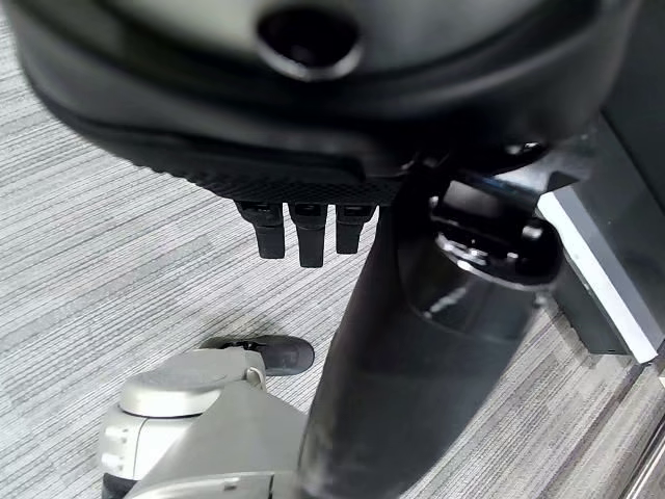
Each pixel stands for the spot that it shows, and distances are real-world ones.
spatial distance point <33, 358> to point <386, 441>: 65.3 cm
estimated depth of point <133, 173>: 56.9 cm
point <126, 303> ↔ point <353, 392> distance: 59.3 cm
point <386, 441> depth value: 7.7 cm
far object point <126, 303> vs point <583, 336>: point <583, 336>
